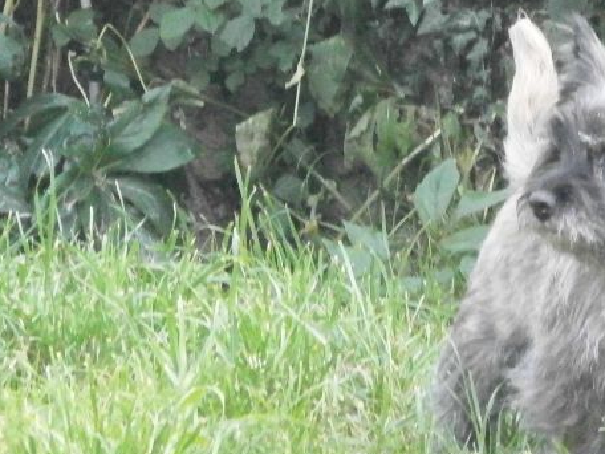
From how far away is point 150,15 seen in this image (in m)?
6.10

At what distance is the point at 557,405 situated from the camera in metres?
3.52

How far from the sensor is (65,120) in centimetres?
580

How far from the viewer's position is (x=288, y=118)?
20.5ft

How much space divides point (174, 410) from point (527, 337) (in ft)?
3.05

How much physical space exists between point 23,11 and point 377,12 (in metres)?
1.39

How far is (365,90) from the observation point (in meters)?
6.06

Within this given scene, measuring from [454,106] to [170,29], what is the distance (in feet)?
3.50

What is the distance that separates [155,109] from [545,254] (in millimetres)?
2355

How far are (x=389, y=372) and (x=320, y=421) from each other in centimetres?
33

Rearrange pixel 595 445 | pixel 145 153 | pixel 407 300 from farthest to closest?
1. pixel 145 153
2. pixel 407 300
3. pixel 595 445

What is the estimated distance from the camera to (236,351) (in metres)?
4.00

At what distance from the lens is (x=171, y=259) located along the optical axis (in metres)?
4.95

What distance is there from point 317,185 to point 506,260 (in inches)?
92.3

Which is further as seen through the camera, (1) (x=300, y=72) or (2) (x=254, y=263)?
(1) (x=300, y=72)

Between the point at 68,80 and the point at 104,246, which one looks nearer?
the point at 104,246

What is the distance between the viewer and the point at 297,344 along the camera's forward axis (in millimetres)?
4046

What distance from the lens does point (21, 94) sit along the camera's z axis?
6276mm

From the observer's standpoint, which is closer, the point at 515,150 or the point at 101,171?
the point at 515,150

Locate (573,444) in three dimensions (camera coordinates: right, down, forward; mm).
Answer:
(581, 465, 3525)

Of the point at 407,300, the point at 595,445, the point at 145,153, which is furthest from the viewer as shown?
the point at 145,153

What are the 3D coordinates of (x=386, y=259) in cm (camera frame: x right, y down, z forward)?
(26, 10, 514)

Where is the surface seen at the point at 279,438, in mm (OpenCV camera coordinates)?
(-48, 449, 3545)
